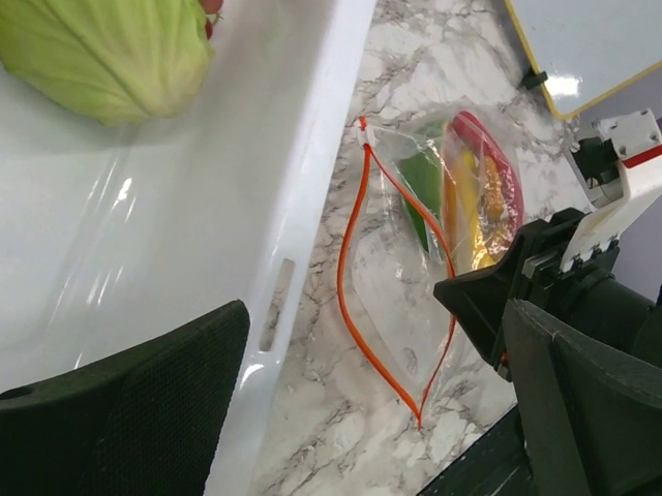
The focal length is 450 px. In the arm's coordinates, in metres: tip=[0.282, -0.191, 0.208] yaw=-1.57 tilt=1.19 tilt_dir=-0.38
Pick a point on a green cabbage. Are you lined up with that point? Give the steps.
Green cabbage: pixel (99, 53)
Going straight down, the gripper lands at: (296, 313)
Gap right in the image ≈ -0.070 m
Gap up in the image ≈ 0.118 m
Image right, in the arm's axes = (cos(yaw), sin(yaw)) = (cos(-1.57), sin(-1.57)) = (0.001, -1.000)
Image up, in the arm's axes = (-sin(yaw), cos(yaw)) = (1.000, 0.001)
Move = gap right · image right + gap up · image up = -0.070 · (0.001, -1.000) + 0.118 · (1.000, 0.001) = (0.118, 0.070) m
Target = tip + move = (0.282, -0.191) + (0.118, 0.070) = (0.400, -0.121) m
Distance to move = √(0.118² + 0.070²) = 0.137 m
Lined up (within 0.02 m)? 0.137 ≥ 0.02, so no
